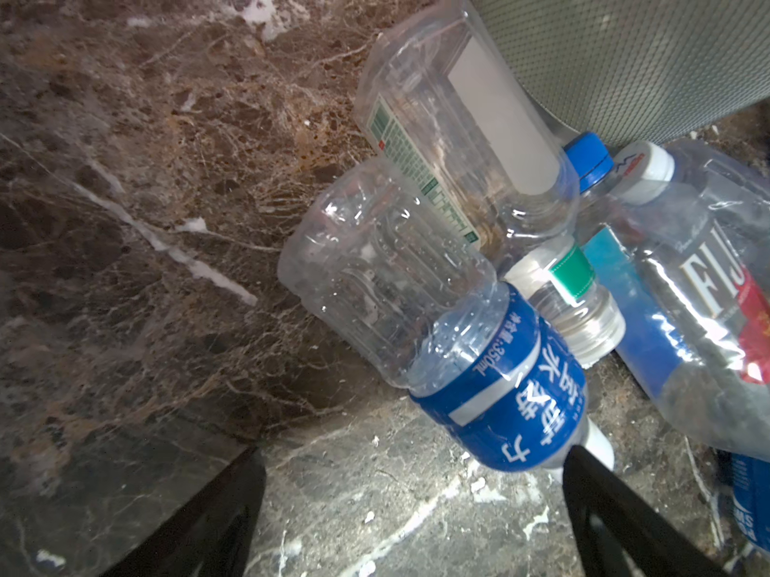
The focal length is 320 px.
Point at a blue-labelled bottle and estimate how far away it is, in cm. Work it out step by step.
Position in the image: (383, 273)
Edges: (406, 388), (512, 286)
Apparent size = √((512 - 406)² + (388 - 286)²) = 147 px
Actual size ≈ 5.3 cm
Depth = focal length · actual size / apparent size = 320 · 5.3 / 147 = 11.5 cm
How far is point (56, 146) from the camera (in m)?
0.14
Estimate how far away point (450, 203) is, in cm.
14.0
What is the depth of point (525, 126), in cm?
14.0
